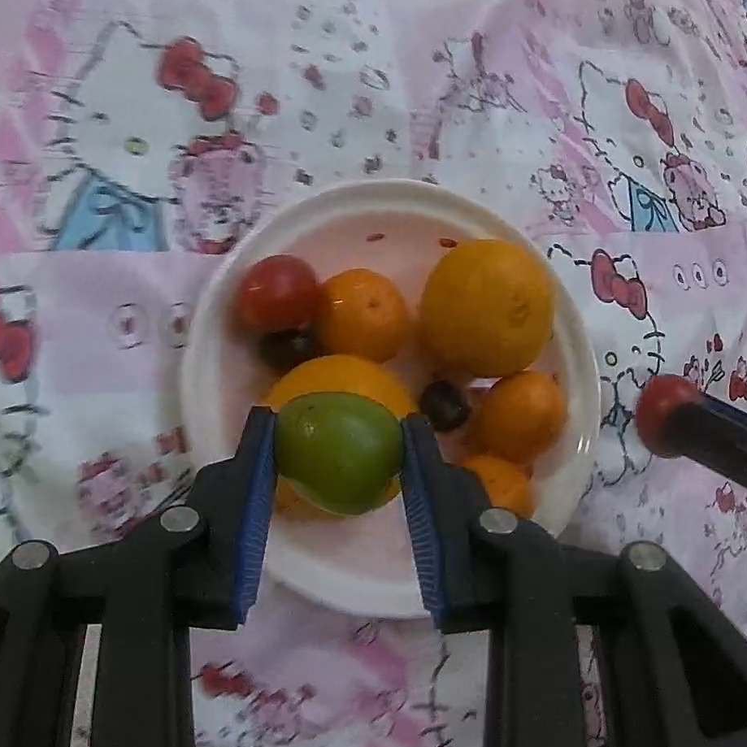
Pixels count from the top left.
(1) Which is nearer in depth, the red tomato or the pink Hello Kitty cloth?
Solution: the red tomato
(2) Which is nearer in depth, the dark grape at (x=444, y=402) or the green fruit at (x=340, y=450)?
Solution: the green fruit
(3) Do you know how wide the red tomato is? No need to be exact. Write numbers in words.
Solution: thirty-three millimetres
